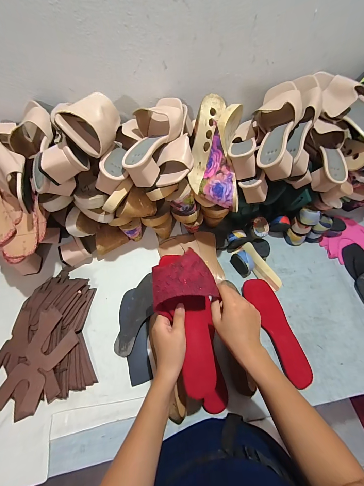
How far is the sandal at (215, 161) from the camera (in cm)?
49.8
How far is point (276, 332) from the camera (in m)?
0.51
